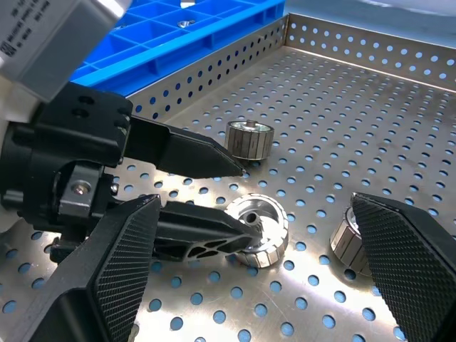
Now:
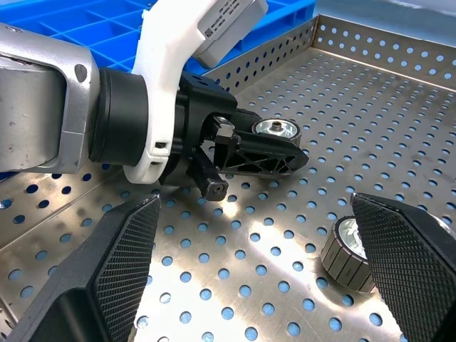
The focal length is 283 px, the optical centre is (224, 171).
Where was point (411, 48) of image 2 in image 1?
[377, 42]
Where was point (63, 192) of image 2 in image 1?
hidden
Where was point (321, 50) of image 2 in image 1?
[294, 48]
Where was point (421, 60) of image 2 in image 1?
[387, 54]
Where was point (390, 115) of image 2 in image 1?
[359, 106]
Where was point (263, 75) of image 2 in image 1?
[237, 73]
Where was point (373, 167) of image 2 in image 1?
[341, 156]
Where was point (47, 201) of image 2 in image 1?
hidden
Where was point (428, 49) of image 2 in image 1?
[393, 43]
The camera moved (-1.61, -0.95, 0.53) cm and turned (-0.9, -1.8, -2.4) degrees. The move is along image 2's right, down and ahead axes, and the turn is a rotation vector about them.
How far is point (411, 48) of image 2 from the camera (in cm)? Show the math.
In image 1: (377, 42)
Lens distortion: small
Corrected for the turn = (377, 42) rotated by (0.9, 1.8, 2.4) degrees = (395, 41)
Shift in x = 395 - 411 = -16 px
Pixels from centre = 395 - 224 = 171 px
Depth = (focal length * move right - pixels from centre * move ahead) / shift = (283 * (-1.61) - 171 * 0.53) / (-16) = (-455.63 - 90.63) / (-16) = -546.26 / (-16) = 34.1 cm
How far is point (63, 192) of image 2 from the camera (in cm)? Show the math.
In image 1: hidden, so can't triangulate
Depth ~ 20.3 cm
